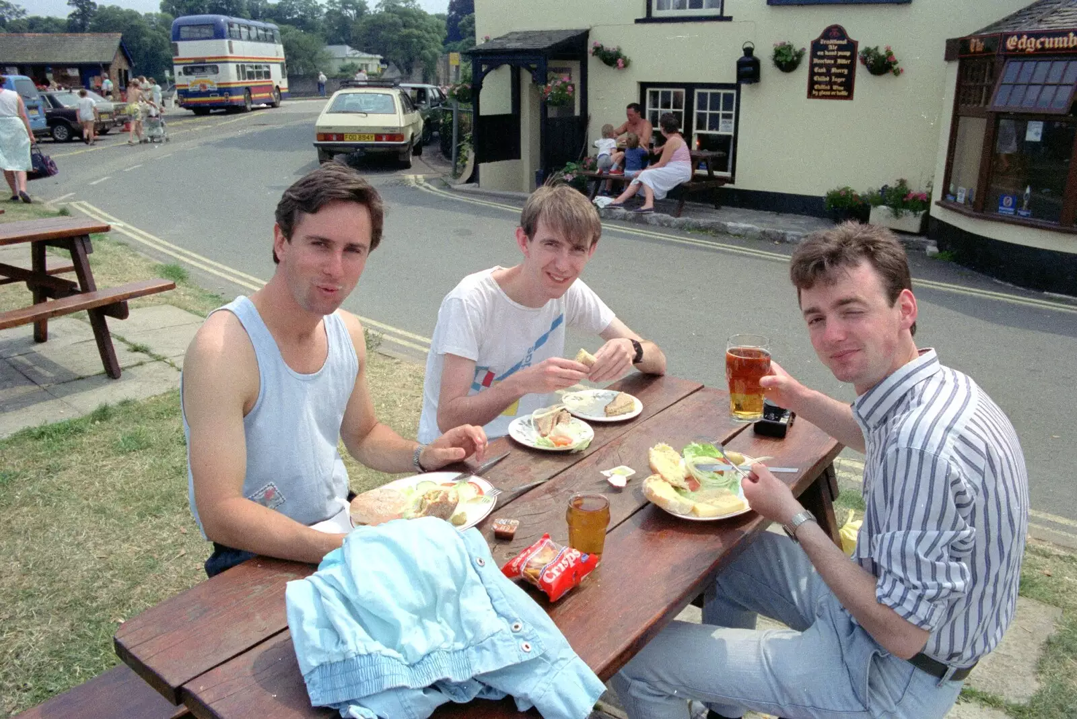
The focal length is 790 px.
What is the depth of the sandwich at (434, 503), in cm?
214.6
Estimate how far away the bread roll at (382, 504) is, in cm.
213.7
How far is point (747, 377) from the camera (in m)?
2.79
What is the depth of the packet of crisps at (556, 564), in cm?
190.9
